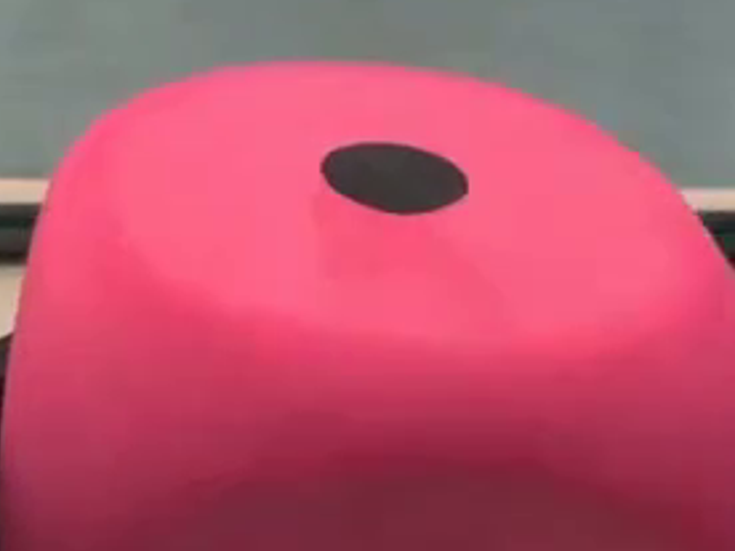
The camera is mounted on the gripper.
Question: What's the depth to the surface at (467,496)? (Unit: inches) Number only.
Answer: 2.8

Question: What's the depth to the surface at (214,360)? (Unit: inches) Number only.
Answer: 2.7

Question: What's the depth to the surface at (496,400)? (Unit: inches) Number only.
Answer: 2.8

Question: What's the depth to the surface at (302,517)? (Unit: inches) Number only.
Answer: 2.8

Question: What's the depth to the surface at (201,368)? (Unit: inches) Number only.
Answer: 2.7

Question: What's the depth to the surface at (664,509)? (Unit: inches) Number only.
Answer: 3.0

